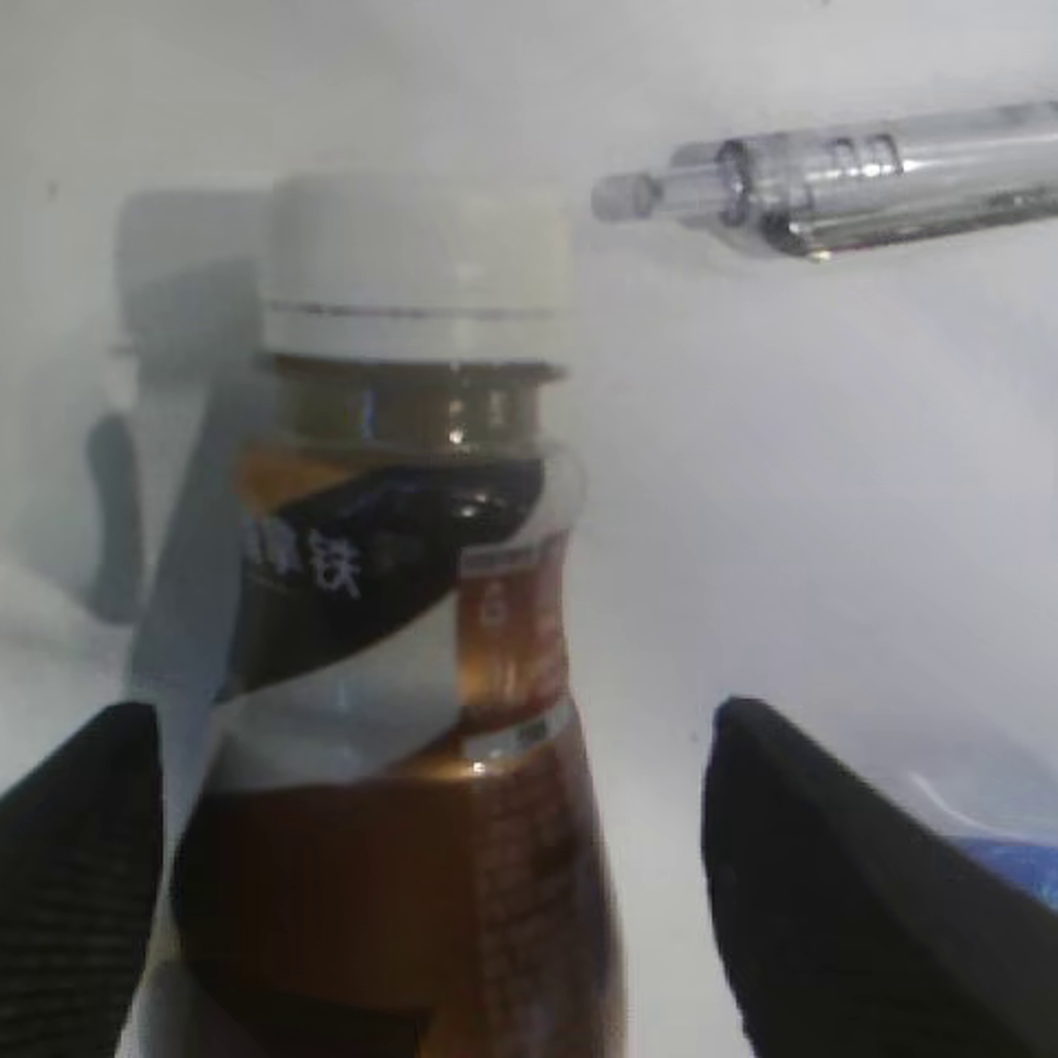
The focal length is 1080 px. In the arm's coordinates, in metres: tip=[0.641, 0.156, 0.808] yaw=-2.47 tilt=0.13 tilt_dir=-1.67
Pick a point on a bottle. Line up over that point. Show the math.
Bottle: at (393, 891)
Where the gripper would land: (436, 779)
Error right in the picture ≈ -0.005 m
Error up in the picture ≈ -0.002 m
Picture right, in the arm's axes = (cos(yaw), sin(yaw)) = (cos(-2.47), sin(-2.47)) = (-0.783, -0.622)
Picture up, in the arm's axes = (-sin(yaw), cos(yaw)) = (0.622, -0.783)
Move = error right × picture right + error up × picture up = -0.005 × (-0.783, -0.622) + (-0.002) × (0.622, -0.783) = (0.003, 0.005) m
Target = tip + move = (0.641, 0.156) + (0.003, 0.005) = (0.644, 0.161) m
Distance to move = √(0.003² + 0.005²) = 0.006 m
Already lined up (within 0.02 m)? 0.006 < 0.02, so yes
